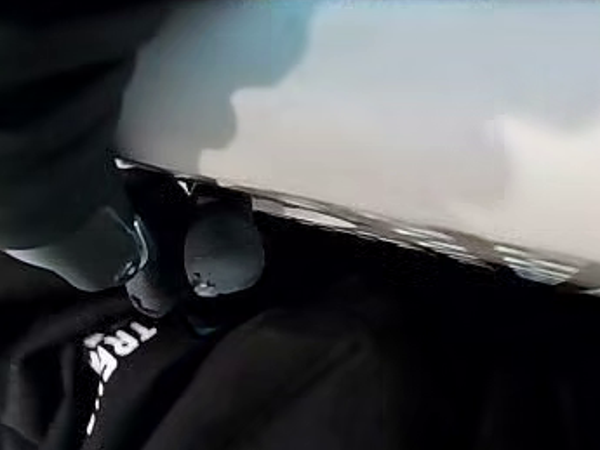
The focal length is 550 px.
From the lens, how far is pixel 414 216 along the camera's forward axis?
0.235ft

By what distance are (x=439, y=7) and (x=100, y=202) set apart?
51 millimetres

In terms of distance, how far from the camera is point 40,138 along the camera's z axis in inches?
2.35

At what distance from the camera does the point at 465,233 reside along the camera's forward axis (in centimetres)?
7.3

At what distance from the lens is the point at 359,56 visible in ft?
0.216

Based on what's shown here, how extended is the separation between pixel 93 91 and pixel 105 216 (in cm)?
2.5

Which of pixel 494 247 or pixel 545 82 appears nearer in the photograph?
pixel 545 82

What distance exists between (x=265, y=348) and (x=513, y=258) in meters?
0.058

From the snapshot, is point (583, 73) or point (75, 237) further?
point (75, 237)

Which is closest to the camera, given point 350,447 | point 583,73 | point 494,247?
point 583,73

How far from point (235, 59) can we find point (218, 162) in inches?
0.57

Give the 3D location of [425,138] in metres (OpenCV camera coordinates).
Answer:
(0.014, -0.009, 0.064)

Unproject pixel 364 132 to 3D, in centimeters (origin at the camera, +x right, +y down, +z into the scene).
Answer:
(0.7, -1.1, 6.7)

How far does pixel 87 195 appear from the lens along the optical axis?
75 millimetres

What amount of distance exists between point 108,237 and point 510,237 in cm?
6.0

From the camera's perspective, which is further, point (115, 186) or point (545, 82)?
point (115, 186)

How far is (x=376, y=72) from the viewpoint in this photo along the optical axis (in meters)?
0.065

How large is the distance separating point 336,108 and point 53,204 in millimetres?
38

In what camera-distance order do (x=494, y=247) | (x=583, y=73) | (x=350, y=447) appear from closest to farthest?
(x=583, y=73), (x=494, y=247), (x=350, y=447)

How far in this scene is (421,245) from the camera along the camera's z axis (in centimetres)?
11.3

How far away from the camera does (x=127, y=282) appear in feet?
0.365

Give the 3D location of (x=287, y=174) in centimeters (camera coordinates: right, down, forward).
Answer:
(-0.2, -0.7, 7.6)

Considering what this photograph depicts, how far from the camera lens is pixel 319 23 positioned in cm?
6.8
